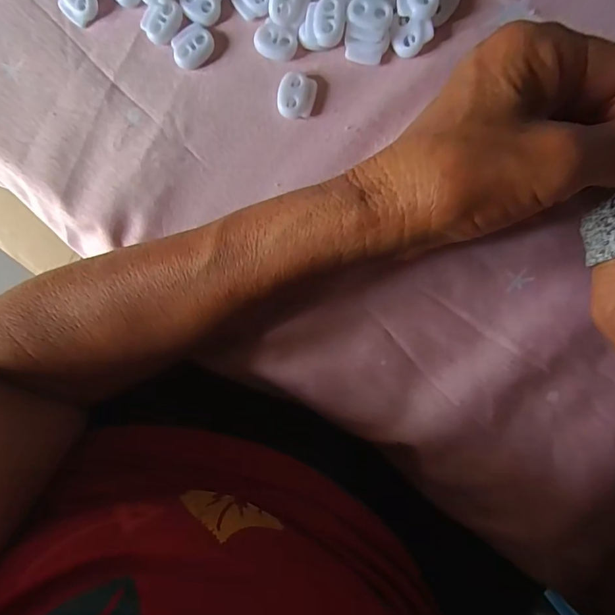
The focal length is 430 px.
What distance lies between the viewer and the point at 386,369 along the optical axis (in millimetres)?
239

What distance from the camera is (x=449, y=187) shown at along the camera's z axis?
16.3 centimetres

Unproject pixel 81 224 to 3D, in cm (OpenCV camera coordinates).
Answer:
(-13.1, -4.7, 24.3)

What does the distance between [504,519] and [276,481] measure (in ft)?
0.420

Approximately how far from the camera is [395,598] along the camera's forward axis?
0.707 ft

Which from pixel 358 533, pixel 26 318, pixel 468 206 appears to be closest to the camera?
pixel 468 206

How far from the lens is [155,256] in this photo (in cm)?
19.0

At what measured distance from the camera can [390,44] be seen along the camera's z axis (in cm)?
23.9

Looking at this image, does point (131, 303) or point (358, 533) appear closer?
point (131, 303)

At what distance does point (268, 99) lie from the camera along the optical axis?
24.2 centimetres

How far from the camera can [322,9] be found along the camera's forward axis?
0.757 feet

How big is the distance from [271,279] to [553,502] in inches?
7.53

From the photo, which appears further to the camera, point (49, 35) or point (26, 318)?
point (49, 35)

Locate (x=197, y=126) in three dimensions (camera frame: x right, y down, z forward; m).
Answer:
(-0.061, -0.096, 0.241)

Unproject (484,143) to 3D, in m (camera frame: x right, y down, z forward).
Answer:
(0.059, -0.054, 0.161)

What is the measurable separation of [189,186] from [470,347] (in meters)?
0.176

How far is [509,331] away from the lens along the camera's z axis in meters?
0.238

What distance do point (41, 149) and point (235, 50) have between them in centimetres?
12.0

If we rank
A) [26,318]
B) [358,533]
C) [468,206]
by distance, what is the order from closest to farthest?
1. [468,206]
2. [26,318]
3. [358,533]

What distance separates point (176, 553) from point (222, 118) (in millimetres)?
214

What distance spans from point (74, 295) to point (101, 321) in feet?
0.057

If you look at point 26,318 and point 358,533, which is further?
point 358,533

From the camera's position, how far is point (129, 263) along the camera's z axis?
0.191 m
